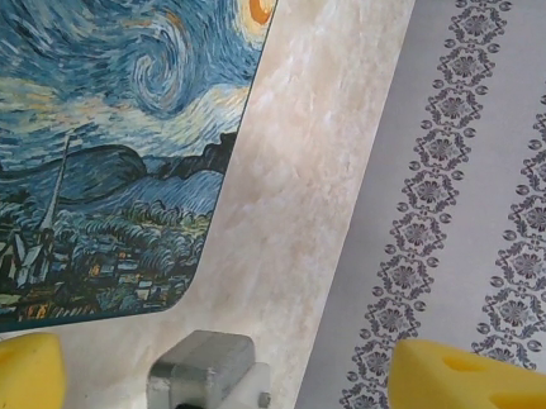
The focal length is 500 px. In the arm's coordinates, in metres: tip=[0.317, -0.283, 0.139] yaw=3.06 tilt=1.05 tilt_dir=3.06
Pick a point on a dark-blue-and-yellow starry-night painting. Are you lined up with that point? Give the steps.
Dark-blue-and-yellow starry-night painting: at (47, 34)
Where the gripper would land, going straight down: (46, 278)
Gap right in the picture ≈ 0.010 m
Gap up in the picture ≈ 0.054 m
Picture right, in the arm's axes = (cos(yaw), sin(yaw)) = (cos(3.06), sin(3.06)) = (-0.997, 0.082)
Picture up, in the arm's axes = (-sin(yaw), cos(yaw)) = (-0.082, -0.997)
Move = gap right * picture right + gap up * picture up = 0.010 * (-0.997, 0.082) + 0.054 * (-0.082, -0.997) = (-0.014, -0.053) m
Target = tip + move = (0.317, -0.283) + (-0.014, -0.053) = (0.303, -0.336) m
Distance to move = sqrt((-0.014)^2 + (-0.053)^2) = 0.055 m
Lined up (within 0.02 m)? 0.055 >= 0.02, so no
